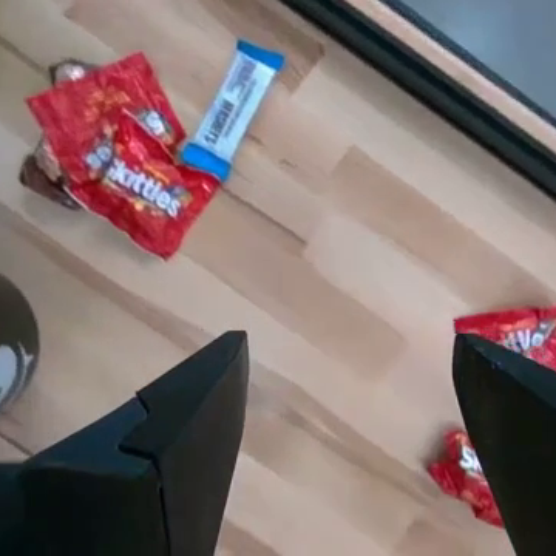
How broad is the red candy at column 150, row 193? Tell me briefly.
0.079 meters or so.
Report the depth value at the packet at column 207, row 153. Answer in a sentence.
It's roughly 0.345 meters from the lens.
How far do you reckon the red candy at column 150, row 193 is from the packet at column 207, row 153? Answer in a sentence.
It's about 0.048 meters.
